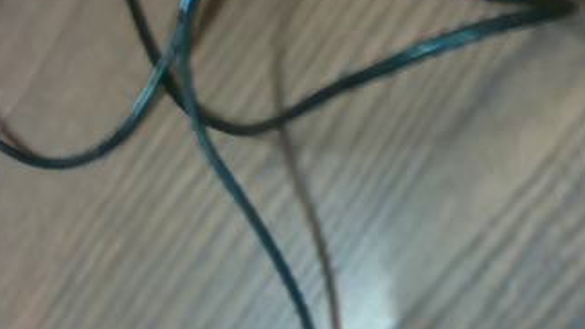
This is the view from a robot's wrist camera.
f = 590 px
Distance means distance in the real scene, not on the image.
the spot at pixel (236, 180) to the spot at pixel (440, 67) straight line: 9.8 centimeters
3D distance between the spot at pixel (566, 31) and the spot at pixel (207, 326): 18.5 centimeters
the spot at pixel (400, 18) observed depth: 24.3 centimeters
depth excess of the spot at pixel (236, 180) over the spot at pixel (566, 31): 4.0 centimeters
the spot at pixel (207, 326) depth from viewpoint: 24.5 centimeters
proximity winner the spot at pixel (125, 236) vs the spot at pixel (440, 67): the spot at pixel (440, 67)
